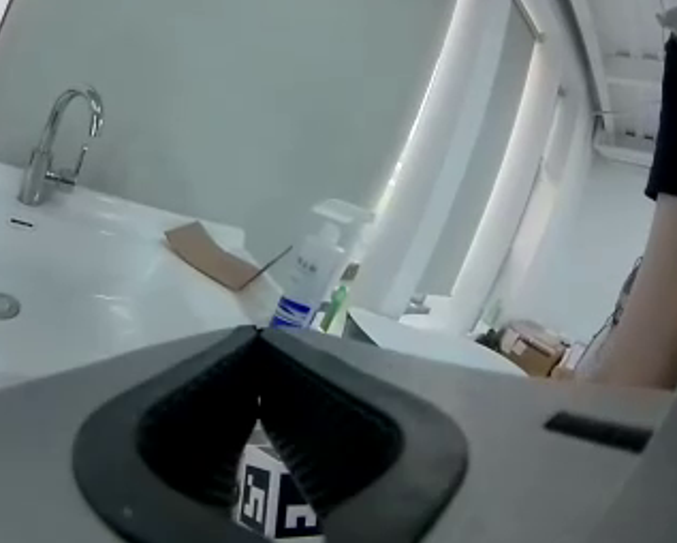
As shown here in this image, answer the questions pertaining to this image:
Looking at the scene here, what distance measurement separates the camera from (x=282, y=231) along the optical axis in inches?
47.79

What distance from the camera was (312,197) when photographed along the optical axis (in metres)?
1.230

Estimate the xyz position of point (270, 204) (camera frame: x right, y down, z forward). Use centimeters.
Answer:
(-23.9, -23.4, 111.5)

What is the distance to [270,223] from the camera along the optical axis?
3.796 feet

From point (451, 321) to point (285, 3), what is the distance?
8.075ft

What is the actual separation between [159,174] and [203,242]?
0.308 meters

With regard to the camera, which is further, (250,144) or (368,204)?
(368,204)

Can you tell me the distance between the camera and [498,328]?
10.138ft

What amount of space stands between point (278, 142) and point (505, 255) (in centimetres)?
221.5

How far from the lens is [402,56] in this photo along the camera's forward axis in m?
1.199

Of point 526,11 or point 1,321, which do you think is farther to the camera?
point 526,11

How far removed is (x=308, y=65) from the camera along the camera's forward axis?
93.9 cm

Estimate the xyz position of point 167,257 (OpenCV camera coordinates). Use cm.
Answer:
(-34.7, -1.5, 61.0)

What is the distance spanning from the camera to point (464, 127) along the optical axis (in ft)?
4.593

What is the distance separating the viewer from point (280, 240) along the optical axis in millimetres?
1230

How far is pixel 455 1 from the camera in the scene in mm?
1269

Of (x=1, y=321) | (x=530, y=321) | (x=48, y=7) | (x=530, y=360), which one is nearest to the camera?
(x=1, y=321)

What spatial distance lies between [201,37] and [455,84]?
117.8 centimetres

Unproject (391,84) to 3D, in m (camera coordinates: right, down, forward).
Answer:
(0.260, -0.766, 1.229)

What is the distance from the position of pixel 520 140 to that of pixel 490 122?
534mm

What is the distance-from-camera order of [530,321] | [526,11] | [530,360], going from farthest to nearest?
[530,321] > [530,360] > [526,11]

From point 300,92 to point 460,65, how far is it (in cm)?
88.1
